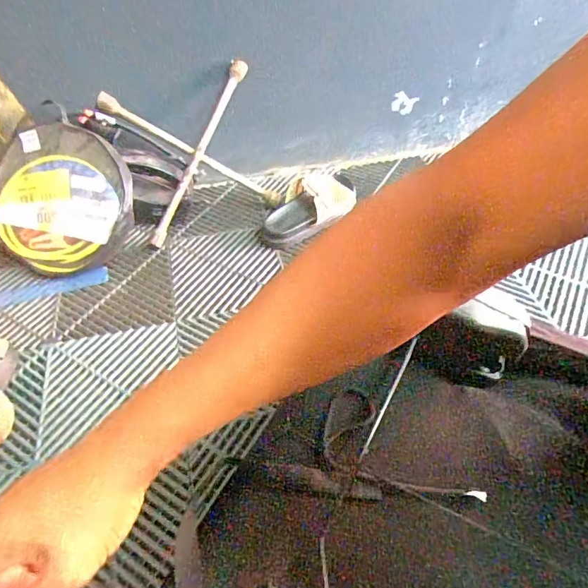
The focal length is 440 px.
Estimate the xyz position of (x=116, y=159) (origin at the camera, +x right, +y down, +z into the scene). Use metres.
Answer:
(-0.310, -0.235, 0.762)

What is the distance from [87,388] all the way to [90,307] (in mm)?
152

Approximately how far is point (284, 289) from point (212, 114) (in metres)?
0.822

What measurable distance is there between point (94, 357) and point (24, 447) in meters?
0.153

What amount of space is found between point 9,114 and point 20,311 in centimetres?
34.6

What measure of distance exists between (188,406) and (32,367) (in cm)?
51.1

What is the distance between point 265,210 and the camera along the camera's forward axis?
0.904 metres

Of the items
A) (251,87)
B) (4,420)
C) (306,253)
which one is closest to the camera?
(306,253)

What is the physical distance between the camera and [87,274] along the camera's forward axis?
77.8 centimetres

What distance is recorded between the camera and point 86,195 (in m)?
0.759

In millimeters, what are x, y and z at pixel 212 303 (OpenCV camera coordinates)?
(-140, 17, 747)

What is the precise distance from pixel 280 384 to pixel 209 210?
677mm

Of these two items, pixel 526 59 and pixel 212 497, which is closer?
pixel 212 497

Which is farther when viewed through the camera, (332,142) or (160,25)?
(332,142)

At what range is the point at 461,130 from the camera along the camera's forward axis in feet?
3.546

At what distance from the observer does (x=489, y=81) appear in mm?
1018

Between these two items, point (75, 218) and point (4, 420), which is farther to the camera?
point (75, 218)

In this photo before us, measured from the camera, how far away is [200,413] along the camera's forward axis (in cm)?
27.4

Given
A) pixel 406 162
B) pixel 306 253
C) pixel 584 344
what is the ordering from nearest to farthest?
pixel 306 253 → pixel 584 344 → pixel 406 162

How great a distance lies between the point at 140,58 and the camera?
2.674 ft

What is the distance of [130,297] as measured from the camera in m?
0.750

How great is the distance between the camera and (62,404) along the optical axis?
2.057 ft

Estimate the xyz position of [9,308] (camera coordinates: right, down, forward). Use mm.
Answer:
(-492, 24, 748)
